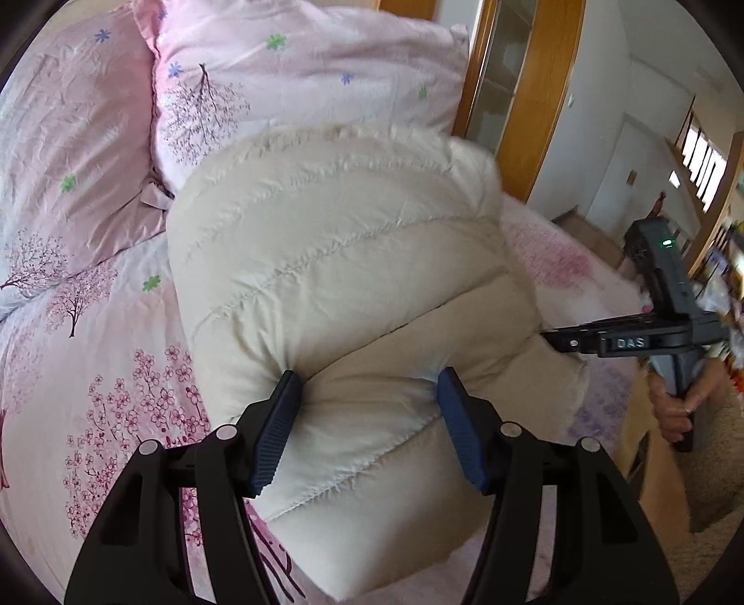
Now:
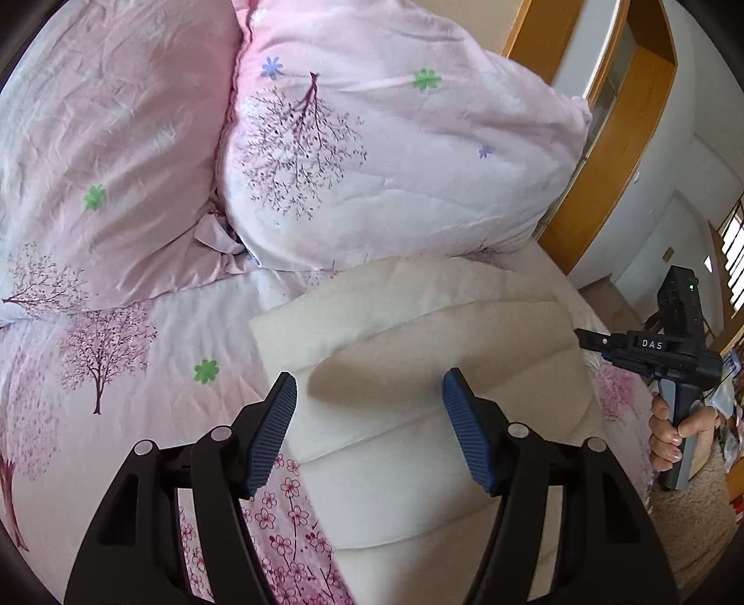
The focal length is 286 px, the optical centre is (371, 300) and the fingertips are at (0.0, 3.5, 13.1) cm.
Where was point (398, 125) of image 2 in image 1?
[269, 80]
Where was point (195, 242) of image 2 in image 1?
[141, 204]
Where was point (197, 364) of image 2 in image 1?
[145, 281]
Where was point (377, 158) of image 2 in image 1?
[259, 106]
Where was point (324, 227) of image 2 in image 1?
[231, 166]
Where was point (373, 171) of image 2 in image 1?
[258, 116]
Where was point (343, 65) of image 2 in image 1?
[219, 52]
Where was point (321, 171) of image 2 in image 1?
[220, 127]
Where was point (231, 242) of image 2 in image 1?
[168, 200]
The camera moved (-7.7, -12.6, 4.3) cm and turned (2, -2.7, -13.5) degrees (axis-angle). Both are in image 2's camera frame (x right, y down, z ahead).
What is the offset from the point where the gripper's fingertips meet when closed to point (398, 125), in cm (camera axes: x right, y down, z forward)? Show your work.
In image 1: (269, 80)
Lens distortion: too large to triangulate
Depth ≈ 23.6 cm
Right of the camera ≈ 2.6 cm
Down from the camera ≈ -16.7 cm
From the fingertips = (right, down, depth) - fingertips = (2.6, -16.7, 23.6) - (0.0, 3.5, 13.1) = (2.6, -20.2, 10.5) cm
Between the fingers? no
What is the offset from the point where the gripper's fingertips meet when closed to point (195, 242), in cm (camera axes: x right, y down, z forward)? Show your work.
In image 1: (141, 204)
Lens distortion: too large to triangulate
Depth ≈ 24.8 cm
Right of the camera ≈ -18.0 cm
Down from the camera ≈ -5.9 cm
From the fingertips = (right, down, depth) - fingertips = (-18.0, -5.9, 24.8) - (0.0, 3.5, 13.1) = (-18.0, -9.4, 11.7) cm
Between the fingers? no
